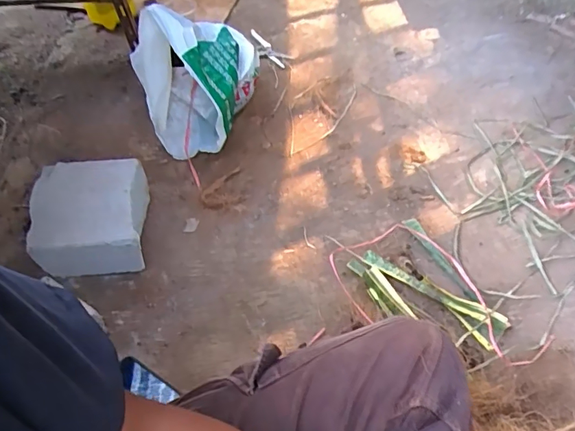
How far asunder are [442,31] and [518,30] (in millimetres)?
205

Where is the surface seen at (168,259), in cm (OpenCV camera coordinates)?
(-22.4, 8.3, 87.5)

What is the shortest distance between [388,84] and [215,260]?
624mm

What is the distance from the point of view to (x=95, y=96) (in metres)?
1.140

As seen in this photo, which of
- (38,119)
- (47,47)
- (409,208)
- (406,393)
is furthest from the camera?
(47,47)

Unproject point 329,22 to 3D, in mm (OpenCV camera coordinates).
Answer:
(118, -548, 1325)

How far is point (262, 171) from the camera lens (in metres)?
0.995

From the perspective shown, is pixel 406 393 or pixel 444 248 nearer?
pixel 406 393

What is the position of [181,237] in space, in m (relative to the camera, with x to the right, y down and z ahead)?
(-0.205, 0.043, 0.899)

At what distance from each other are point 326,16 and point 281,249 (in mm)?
797

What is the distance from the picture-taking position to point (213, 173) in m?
1.001

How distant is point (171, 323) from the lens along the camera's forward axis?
80.1 cm

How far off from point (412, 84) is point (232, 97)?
0.456 metres

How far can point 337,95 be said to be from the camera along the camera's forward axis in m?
1.119

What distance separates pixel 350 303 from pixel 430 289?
143 mm

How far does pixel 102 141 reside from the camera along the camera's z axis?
1.051 m

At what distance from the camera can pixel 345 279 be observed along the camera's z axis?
2.767 feet

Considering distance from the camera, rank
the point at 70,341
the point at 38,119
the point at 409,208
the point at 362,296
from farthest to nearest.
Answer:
the point at 38,119
the point at 409,208
the point at 362,296
the point at 70,341

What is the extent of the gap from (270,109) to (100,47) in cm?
51.2

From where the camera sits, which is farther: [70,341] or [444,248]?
[444,248]

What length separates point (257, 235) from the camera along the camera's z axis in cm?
90.9

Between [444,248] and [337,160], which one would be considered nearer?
[444,248]

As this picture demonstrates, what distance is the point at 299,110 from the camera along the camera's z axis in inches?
43.72
